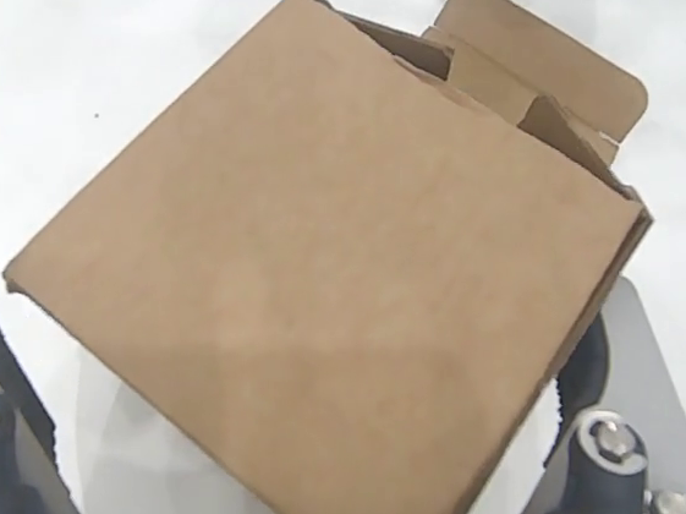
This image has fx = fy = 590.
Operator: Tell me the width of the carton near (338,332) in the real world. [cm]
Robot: 8.2 centimeters
